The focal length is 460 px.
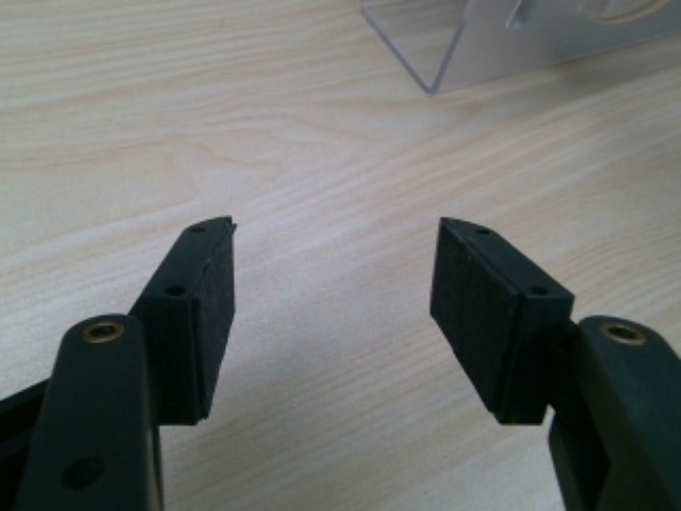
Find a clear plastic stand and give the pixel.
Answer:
(447, 50)

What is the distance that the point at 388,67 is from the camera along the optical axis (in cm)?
20.4

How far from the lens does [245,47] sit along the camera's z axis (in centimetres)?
19.4

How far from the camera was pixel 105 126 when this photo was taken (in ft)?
0.52

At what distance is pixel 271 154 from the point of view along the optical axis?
0.17 m

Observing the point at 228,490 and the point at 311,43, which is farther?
the point at 311,43

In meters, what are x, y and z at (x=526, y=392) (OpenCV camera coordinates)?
(0.030, 0.023, 0.078)

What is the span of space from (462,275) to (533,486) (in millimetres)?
72

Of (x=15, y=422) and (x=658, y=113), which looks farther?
(x=658, y=113)

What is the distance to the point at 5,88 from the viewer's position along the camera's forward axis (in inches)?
6.26

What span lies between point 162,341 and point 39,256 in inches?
3.30

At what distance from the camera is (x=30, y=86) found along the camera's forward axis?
0.16m

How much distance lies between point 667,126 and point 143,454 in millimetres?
250

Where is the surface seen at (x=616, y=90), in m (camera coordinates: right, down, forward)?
(0.128, -0.077, 0.225)

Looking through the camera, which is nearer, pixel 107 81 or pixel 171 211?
pixel 171 211

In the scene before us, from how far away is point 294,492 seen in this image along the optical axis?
113mm

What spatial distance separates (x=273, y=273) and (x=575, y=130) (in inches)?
5.81

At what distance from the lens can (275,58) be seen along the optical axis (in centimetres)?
19.4
